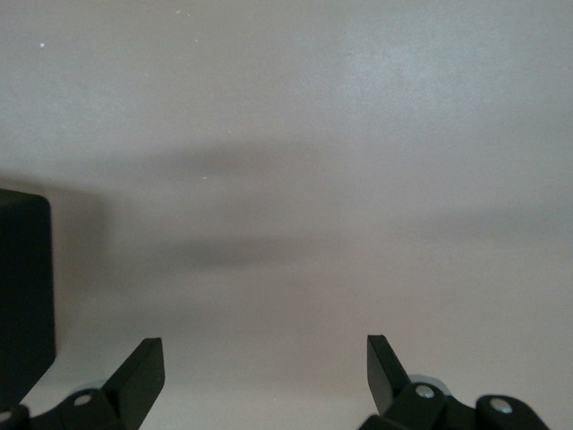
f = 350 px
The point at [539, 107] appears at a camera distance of 32.7 centimeters.
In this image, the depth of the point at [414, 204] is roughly 36.0 centimeters.
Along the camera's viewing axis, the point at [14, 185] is 38.1 centimeters out.
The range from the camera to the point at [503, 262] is 37.1 centimeters.
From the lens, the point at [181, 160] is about 36.2 centimeters away.
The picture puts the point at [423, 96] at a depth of 33.0 centimeters.
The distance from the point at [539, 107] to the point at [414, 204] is 14.5 centimeters.
